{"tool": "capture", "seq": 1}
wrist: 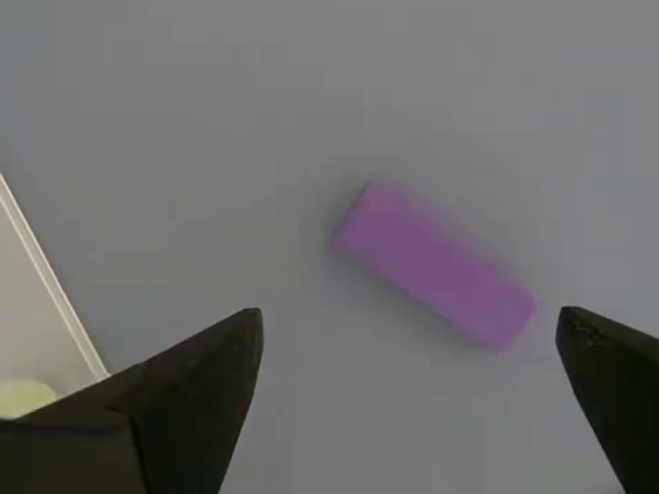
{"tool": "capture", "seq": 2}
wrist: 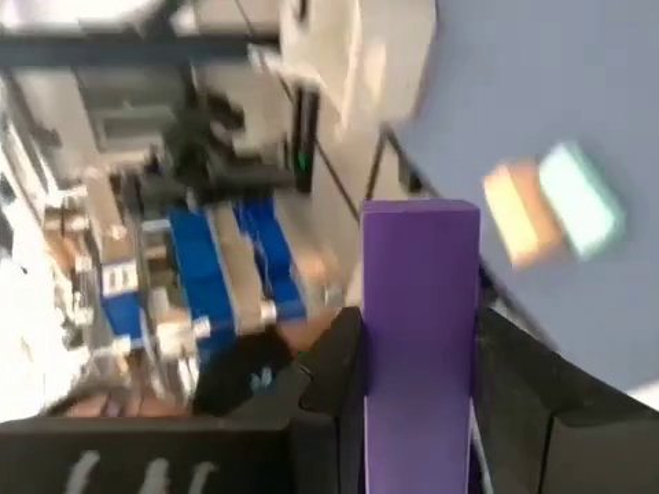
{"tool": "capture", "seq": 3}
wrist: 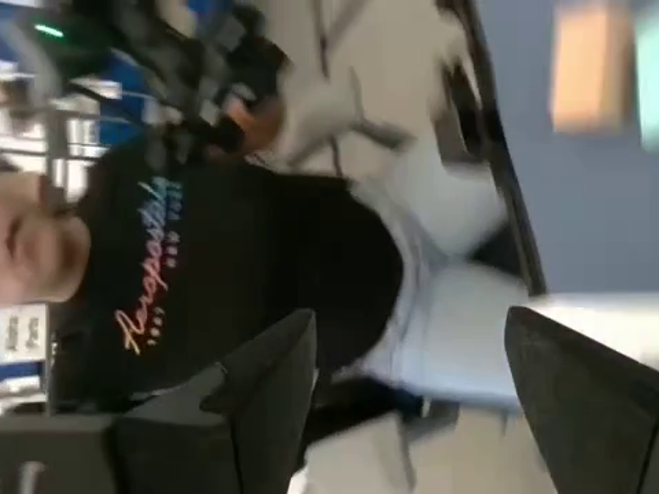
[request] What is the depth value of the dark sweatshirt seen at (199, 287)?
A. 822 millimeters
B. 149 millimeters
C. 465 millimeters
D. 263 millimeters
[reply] C
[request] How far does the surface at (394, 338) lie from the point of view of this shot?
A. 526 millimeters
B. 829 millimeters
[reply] A
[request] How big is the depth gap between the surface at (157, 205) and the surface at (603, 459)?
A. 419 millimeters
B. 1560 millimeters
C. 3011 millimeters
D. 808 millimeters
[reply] A
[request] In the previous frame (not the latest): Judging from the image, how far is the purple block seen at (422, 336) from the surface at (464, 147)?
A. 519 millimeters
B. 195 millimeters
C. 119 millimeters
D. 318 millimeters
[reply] D
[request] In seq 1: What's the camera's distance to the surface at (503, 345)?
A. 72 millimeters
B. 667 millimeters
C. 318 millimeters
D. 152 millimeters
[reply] D
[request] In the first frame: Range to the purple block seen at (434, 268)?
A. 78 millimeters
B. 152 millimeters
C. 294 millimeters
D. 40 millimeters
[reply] B
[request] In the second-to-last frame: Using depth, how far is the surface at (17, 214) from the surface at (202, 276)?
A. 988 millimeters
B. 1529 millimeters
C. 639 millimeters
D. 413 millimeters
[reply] B
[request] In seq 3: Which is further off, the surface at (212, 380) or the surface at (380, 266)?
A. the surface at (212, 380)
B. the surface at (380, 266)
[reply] B
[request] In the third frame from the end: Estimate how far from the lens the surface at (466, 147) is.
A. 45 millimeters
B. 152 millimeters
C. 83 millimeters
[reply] B
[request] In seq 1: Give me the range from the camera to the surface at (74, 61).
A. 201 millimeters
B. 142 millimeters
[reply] B
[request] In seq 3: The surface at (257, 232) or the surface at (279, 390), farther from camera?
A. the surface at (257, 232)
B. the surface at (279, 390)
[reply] A
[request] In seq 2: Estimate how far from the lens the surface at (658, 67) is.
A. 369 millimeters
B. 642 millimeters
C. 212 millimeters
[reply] C
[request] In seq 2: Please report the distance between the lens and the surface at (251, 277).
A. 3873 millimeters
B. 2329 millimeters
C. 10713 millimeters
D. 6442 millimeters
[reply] B
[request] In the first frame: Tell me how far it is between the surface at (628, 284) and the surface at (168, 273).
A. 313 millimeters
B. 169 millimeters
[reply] B
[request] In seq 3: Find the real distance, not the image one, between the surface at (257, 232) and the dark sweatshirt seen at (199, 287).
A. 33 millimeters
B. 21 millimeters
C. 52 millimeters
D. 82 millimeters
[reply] D
